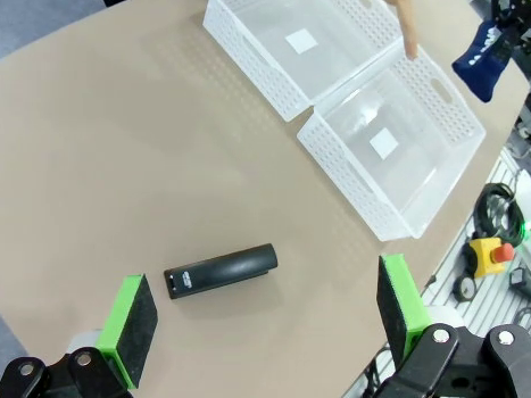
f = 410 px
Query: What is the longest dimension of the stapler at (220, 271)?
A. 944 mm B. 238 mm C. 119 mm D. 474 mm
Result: C. 119 mm
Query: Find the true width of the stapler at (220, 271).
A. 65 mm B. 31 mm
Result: B. 31 mm
